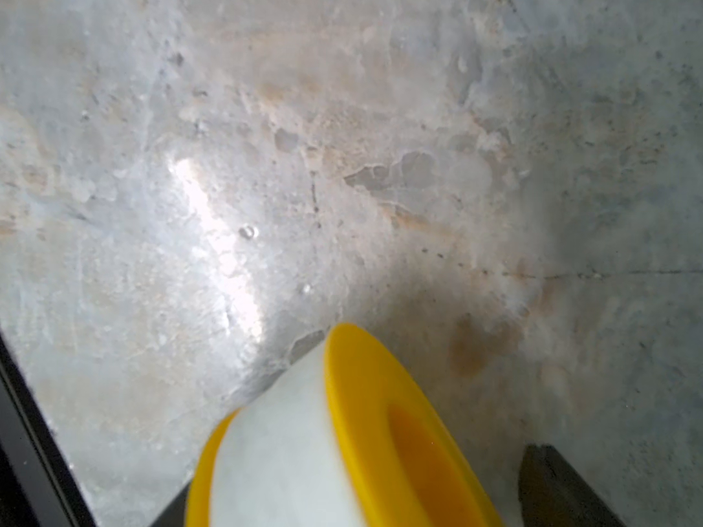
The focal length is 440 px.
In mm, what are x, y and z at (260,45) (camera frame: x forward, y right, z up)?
(93, -19, 45)

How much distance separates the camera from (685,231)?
0.303 feet

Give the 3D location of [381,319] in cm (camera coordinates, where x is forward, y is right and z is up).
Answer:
(10.0, 0.7, -1.1)

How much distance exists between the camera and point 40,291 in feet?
0.348

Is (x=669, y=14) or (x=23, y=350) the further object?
(x=23, y=350)

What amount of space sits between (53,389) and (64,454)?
0.015 meters

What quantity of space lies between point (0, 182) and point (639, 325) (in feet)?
0.487

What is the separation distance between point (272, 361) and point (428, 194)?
5.0 centimetres

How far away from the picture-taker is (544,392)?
0.100 metres

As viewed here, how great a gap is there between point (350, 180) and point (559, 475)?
0.070 meters

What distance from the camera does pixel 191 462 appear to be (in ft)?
0.357

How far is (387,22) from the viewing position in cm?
9.0

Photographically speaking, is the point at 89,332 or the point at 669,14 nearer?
the point at 669,14

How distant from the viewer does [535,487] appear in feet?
0.303

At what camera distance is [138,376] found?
0.107 meters

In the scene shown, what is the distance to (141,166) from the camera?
100mm

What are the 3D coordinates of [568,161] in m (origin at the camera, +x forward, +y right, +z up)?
(0.092, 0.048, 0.021)

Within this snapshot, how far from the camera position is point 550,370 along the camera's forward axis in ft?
0.325

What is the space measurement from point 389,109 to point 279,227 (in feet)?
0.114
